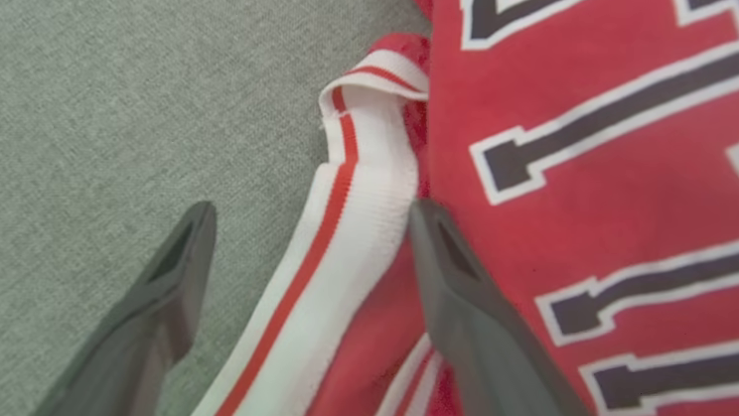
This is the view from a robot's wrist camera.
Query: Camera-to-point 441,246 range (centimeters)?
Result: 9.4 centimetres.
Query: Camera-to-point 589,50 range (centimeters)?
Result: 9.4 centimetres.
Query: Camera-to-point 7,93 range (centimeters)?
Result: 13.5 centimetres.
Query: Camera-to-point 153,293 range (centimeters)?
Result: 7.9 centimetres.
